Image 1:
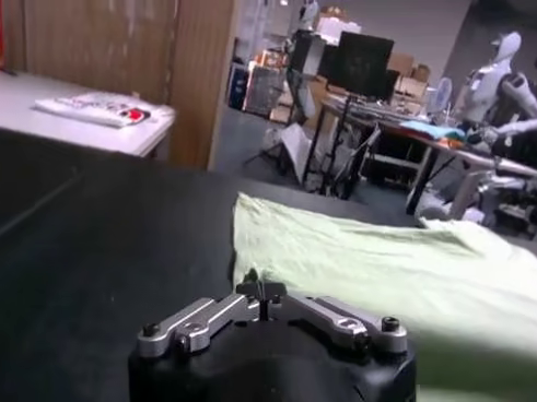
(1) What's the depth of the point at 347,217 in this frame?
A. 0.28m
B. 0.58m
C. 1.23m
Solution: B. 0.58m
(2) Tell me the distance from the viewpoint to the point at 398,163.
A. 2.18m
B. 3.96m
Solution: B. 3.96m
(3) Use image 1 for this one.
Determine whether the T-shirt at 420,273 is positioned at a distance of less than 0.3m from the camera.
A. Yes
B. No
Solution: B. No
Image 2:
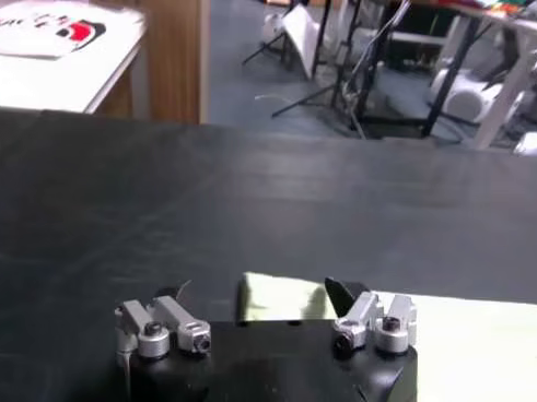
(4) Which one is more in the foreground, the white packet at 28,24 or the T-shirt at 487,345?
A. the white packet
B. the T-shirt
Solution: B. the T-shirt
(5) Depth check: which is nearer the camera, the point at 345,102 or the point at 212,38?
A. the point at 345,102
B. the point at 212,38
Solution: A. the point at 345,102
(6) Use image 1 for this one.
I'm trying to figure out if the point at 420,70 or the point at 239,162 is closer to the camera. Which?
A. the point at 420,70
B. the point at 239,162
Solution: B. the point at 239,162
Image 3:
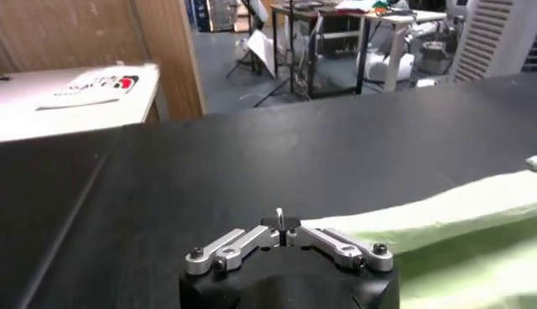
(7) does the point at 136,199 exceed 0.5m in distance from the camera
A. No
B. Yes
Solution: A. No
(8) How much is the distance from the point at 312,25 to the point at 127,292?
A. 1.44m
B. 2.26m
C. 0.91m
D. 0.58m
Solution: B. 2.26m
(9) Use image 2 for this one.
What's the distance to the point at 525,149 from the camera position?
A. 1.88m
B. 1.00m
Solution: A. 1.88m
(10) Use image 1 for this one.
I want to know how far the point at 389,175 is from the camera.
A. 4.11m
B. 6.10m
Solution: A. 4.11m
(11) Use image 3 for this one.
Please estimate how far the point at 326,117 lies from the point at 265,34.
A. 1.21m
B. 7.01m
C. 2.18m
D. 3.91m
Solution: D. 3.91m
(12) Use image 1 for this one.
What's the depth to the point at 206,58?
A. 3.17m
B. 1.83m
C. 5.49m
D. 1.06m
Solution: D. 1.06m
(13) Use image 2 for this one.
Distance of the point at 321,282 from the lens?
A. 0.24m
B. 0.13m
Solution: A. 0.24m
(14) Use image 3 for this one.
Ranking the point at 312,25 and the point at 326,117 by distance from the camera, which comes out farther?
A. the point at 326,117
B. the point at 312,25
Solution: B. the point at 312,25
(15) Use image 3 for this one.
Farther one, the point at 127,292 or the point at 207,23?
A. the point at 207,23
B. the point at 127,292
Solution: A. the point at 207,23
